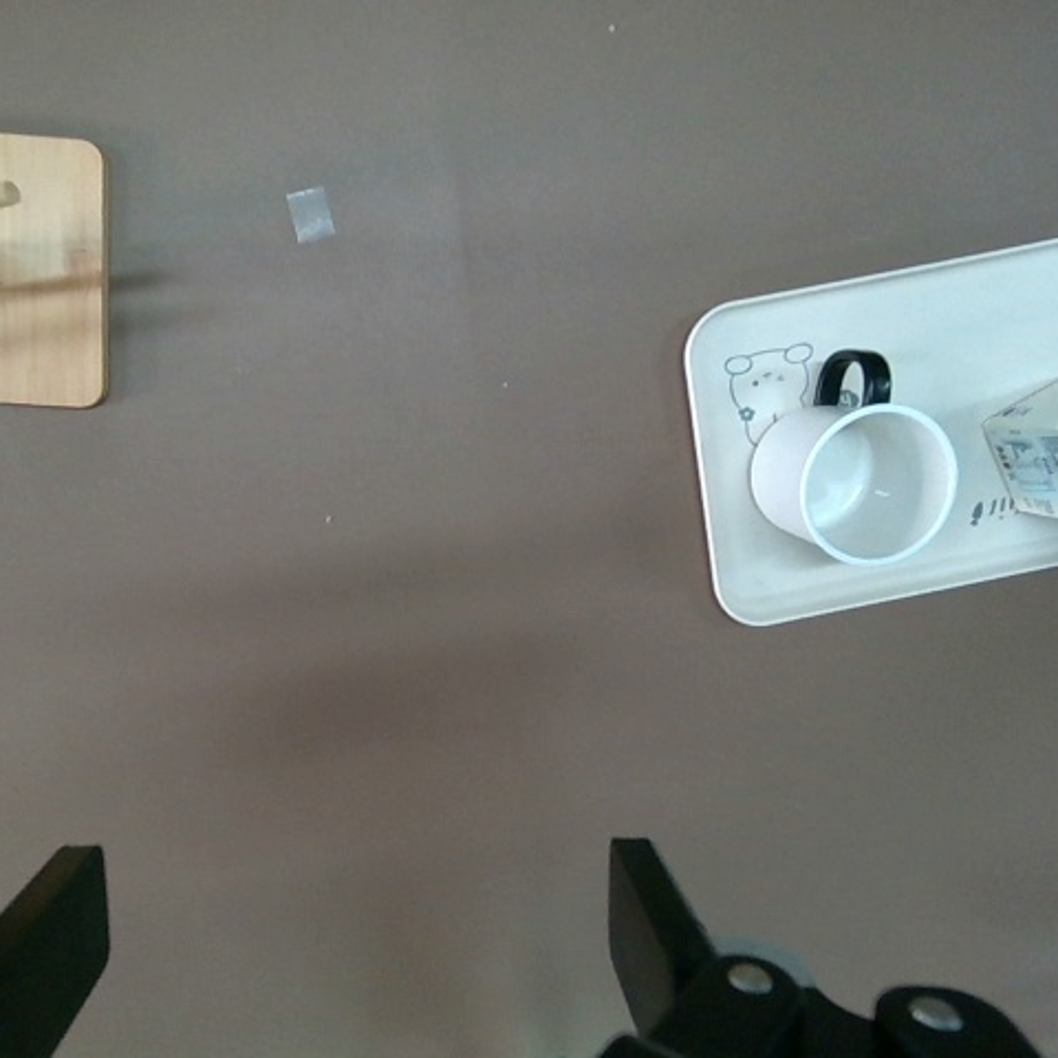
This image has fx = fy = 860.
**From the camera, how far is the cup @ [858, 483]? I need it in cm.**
58.0 cm

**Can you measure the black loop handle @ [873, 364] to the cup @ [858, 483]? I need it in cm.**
10.9 cm

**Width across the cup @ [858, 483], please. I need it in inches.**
4.2 in

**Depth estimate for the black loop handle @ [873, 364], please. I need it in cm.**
49.9 cm

